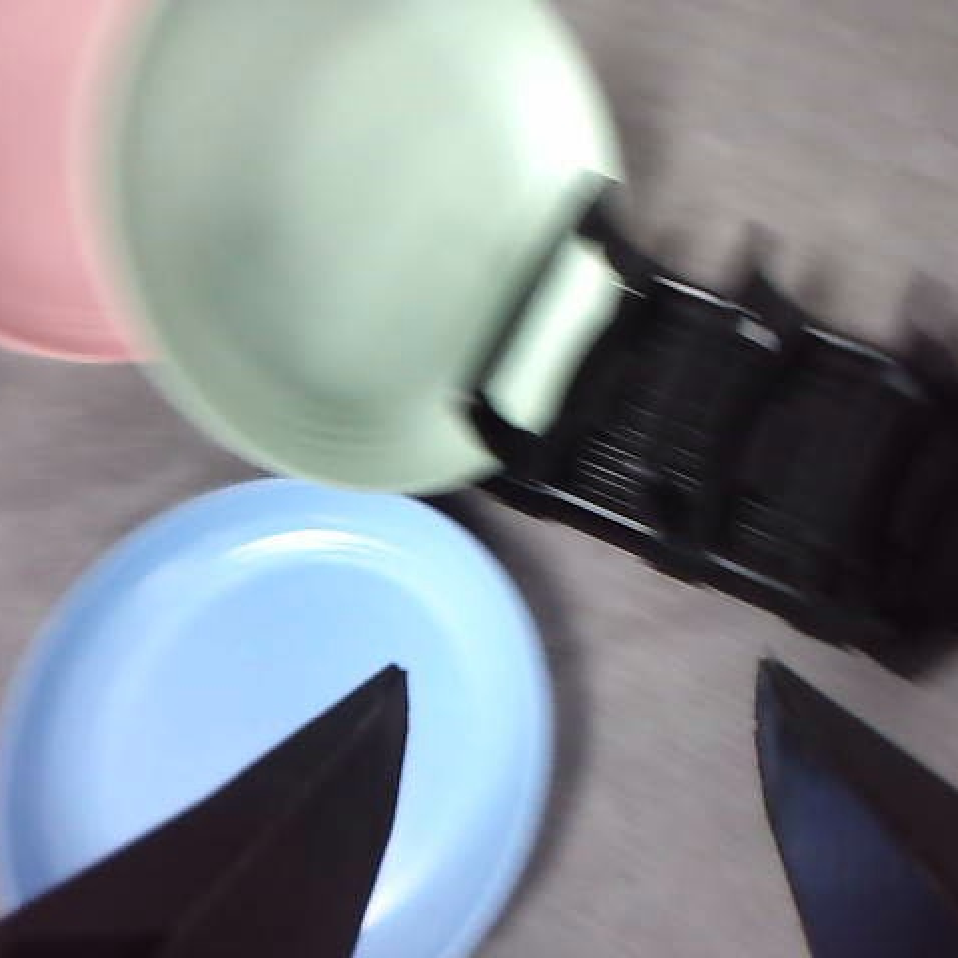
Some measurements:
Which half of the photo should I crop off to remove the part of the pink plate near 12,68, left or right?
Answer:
left
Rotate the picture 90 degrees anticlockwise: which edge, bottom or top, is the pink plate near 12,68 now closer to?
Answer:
bottom
